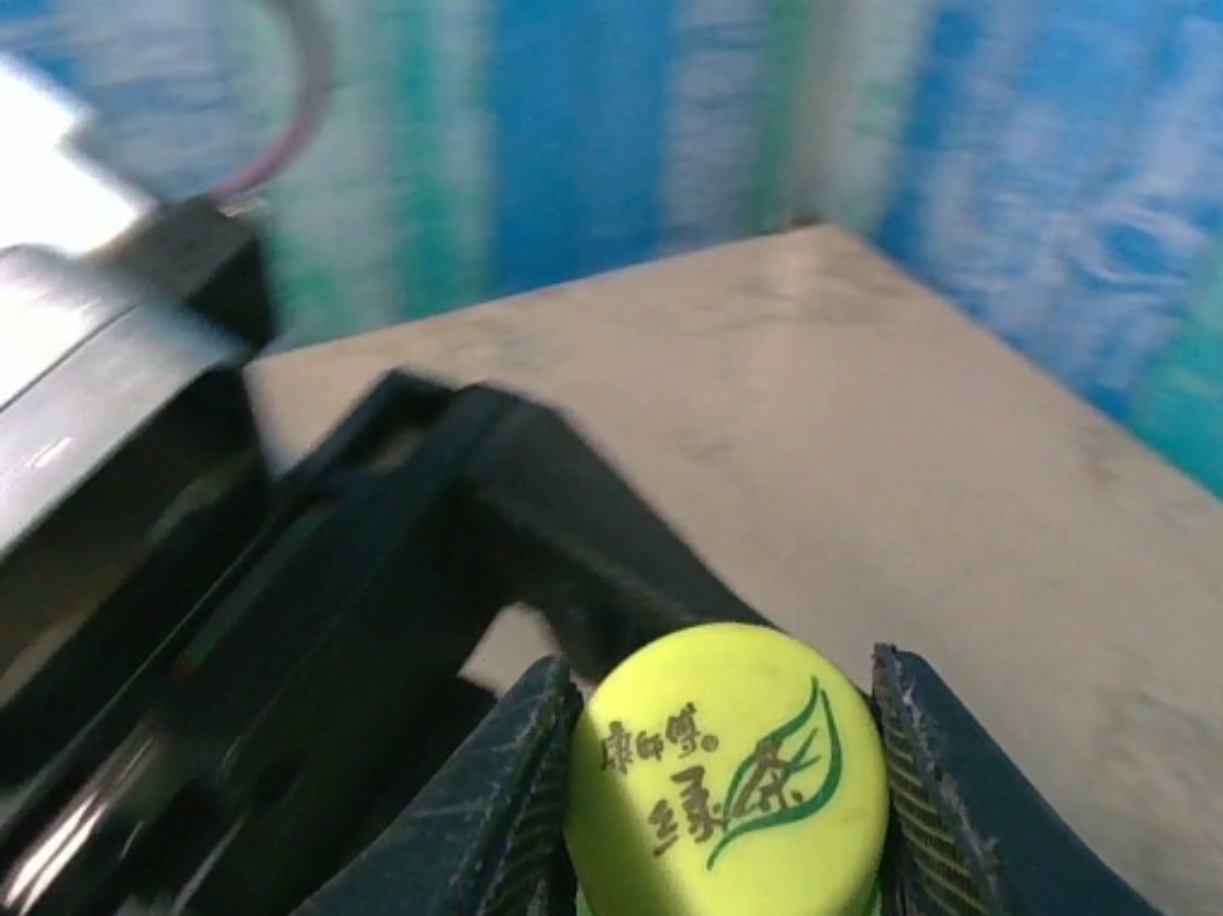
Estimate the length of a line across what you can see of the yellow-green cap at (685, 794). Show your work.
True size ≈ 2.7 cm
Endpoints: (570, 794), (885, 794)
Size in the image = 885 − 570 = 315 px
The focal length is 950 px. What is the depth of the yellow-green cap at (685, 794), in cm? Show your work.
Distance from the camera = focal length × true size ÷ size in the image = 950 × 2.7 ÷ 315 = 8.1 cm
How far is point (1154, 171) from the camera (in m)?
0.620
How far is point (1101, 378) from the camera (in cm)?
69.1
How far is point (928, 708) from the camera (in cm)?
7.8
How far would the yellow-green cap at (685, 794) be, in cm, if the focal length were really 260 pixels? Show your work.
Distance from the camera = focal length × true size ÷ size in the image = 260 × 2.7 ÷ 315 = 2.2 cm
